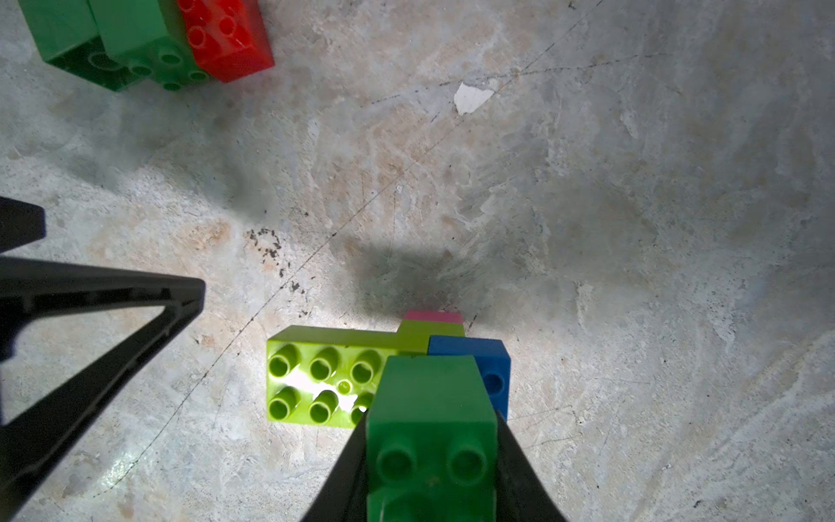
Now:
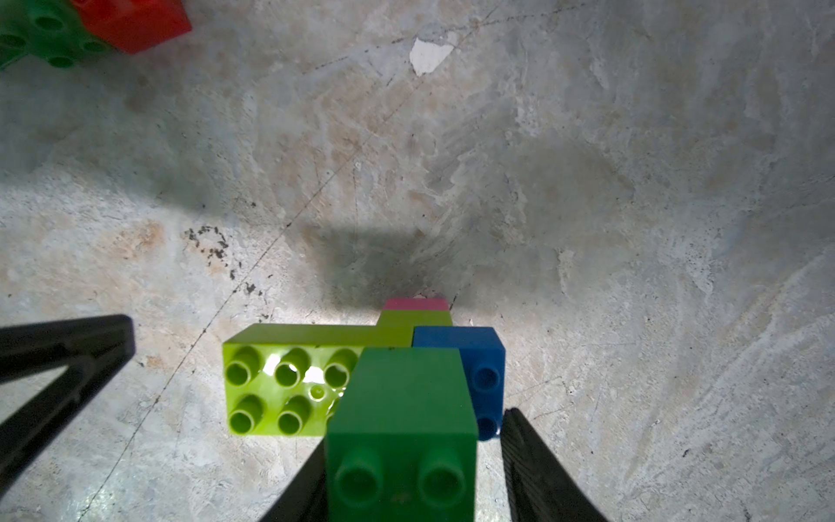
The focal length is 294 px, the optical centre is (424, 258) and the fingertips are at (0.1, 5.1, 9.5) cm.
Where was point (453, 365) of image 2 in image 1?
[472, 369]
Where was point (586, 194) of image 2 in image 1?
[609, 233]
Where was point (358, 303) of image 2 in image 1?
[386, 311]
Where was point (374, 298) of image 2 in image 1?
[402, 308]
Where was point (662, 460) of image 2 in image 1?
[672, 507]
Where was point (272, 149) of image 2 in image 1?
[327, 168]
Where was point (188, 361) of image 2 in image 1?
[235, 344]
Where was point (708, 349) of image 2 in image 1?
[727, 399]
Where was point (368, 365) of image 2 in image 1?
[401, 365]
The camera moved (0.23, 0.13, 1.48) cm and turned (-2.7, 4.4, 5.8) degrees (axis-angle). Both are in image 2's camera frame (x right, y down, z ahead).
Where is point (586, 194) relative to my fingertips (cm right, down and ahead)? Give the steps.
Match in image 1: (609, 233)
Lens distortion: small
Without the rotation = (609, 233) rotated by (2.7, -4.4, -5.8) degrees = (576, 204)
Disparity in x = 576 - 586 = -10 px
Pixels from centre = 576 - 424 = 152 px
Depth = (focal length * move right - pixels from centre * move ahead) / disparity = (294 * 0.23 - 152 * 1.48) / (-10) = (67.62 - 224.96) / (-10) = -157.34 / (-10) = 15.7 cm
Right of the camera: about 8.6 cm
Down from the camera: about -3.2 cm
Offset = (right, down, depth) - fingertips = (8.6, -3.2, 15.7) - (0.1, 5.1, 9.5) = (8.5, -8.3, 6.2) cm
Between the fingers? no
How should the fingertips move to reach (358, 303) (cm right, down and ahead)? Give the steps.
Match in image 1: (386, 311)
Lens distortion: small
Without the rotation = (386, 311) rotated by (2.7, -4.4, -5.8) degrees = (368, 302)
Disparity in x = 368 - 358 = 10 px
Pixels from centre = 368 - 424 = -56 px
Depth = (focal length * move right - pixels from centre * move ahead) / disparity = (294 * 0.23 - (-56) * 1.48) / 10 = (67.62 - (-82.88)) / 10 = 150.5 / 10 = 15.1 cm
Right of the camera = (x - centre x) * depth / focal length = (358 - 424) * 15.1 / 294 = -3.4 cm
Down from the camera = (y - centre y) * depth / focal length = (303 - 258) * 15.1 / 294 = 2.3 cm
Offset = (right, down, depth) - fingertips = (-3.4, 2.3, 15.1) - (0.1, 5.1, 9.5) = (-3.5, -2.8, 5.6) cm
Between the fingers? no
